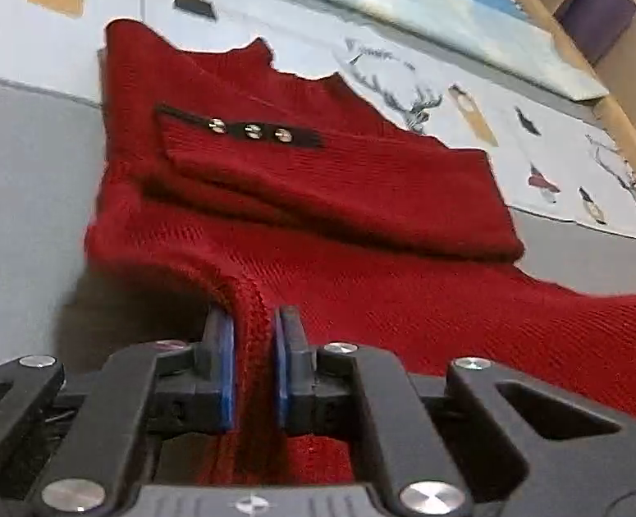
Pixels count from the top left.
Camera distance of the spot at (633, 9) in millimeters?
Estimated at 1542 mm.
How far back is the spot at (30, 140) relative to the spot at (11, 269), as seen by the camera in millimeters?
My estimate is 65 mm.
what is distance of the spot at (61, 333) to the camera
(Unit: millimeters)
357 mm, roughly.
